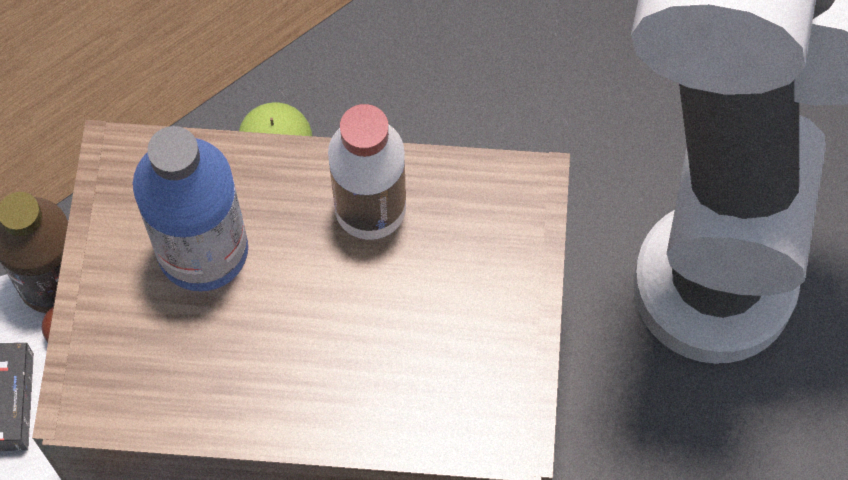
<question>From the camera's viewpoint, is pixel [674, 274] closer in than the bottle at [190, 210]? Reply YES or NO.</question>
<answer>NO</answer>
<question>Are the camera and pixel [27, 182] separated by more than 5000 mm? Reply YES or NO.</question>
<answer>NO</answer>
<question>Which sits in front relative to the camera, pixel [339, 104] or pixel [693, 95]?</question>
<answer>pixel [693, 95]</answer>
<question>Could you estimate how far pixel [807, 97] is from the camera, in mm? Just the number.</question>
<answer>1138</answer>
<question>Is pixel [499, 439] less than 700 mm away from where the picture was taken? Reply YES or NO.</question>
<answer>NO</answer>
